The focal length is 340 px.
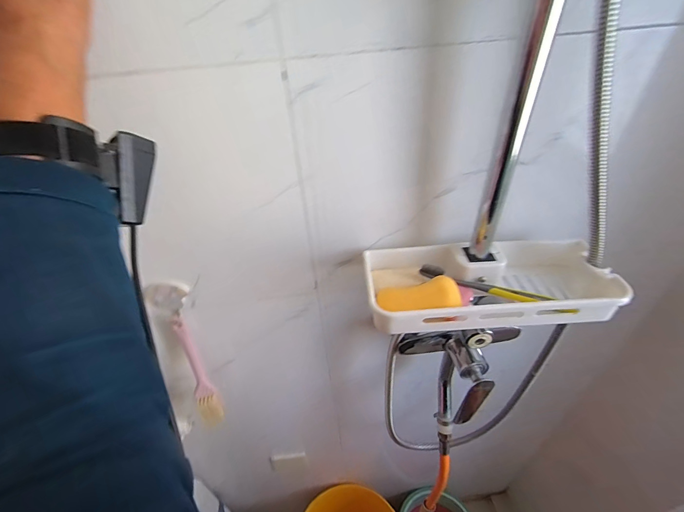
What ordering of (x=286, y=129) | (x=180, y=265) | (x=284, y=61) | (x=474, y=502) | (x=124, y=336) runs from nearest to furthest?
(x=124, y=336) → (x=284, y=61) → (x=286, y=129) → (x=180, y=265) → (x=474, y=502)

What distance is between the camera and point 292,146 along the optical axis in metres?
0.351

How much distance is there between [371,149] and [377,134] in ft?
0.058

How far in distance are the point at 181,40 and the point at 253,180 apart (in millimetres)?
141

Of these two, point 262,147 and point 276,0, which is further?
point 262,147

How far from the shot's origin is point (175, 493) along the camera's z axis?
0.190 m

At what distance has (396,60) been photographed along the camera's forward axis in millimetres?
313

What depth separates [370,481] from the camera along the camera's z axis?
3.551 feet

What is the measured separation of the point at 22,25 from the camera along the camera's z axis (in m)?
0.198

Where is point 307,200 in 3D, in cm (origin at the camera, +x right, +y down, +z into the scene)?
(-4.0, -6.5, 39.4)

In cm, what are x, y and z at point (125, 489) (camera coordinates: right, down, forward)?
(-11.0, 11.9, 17.3)

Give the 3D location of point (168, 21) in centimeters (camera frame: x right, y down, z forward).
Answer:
(-13.8, -18.6, 26.9)

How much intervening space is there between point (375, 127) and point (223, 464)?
1074 millimetres

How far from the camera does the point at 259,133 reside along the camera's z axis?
340 mm

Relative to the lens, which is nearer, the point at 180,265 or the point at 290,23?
the point at 290,23

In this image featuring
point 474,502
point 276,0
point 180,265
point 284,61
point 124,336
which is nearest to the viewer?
point 124,336

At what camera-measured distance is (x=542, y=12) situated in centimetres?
25.4

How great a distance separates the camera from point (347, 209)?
0.419m

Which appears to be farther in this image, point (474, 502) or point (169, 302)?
point (474, 502)

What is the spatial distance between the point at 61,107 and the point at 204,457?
3.463ft

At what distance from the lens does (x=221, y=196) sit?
38.9cm

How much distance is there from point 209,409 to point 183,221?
0.308m

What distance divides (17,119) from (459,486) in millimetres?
1633
